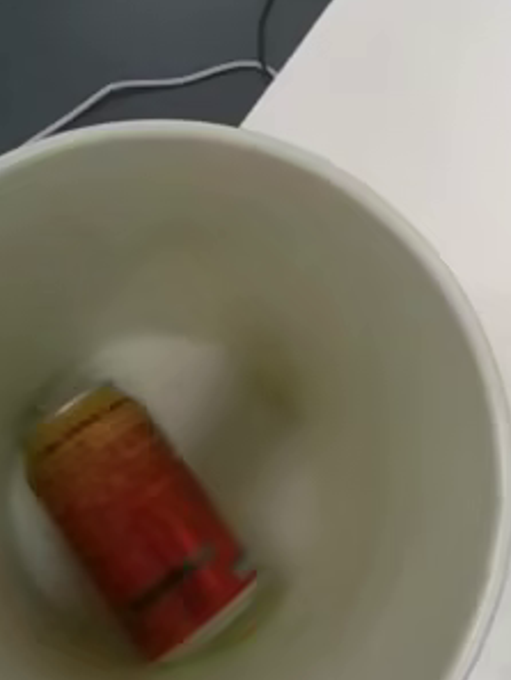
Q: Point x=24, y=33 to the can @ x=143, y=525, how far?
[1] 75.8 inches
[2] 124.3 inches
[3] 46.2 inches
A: [3] 46.2 inches
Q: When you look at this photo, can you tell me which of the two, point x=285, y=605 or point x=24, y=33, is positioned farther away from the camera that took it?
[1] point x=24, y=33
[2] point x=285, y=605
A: [1] point x=24, y=33
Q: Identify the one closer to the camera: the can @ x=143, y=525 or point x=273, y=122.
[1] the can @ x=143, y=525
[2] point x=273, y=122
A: [1] the can @ x=143, y=525
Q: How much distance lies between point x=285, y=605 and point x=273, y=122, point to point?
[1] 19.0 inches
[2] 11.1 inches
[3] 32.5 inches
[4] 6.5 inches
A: [2] 11.1 inches
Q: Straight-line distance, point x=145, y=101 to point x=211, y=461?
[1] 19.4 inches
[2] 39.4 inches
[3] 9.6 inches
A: [2] 39.4 inches
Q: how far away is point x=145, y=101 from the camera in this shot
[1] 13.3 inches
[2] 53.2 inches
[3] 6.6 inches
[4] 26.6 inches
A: [2] 53.2 inches
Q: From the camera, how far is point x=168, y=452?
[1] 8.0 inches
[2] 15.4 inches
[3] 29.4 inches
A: [2] 15.4 inches
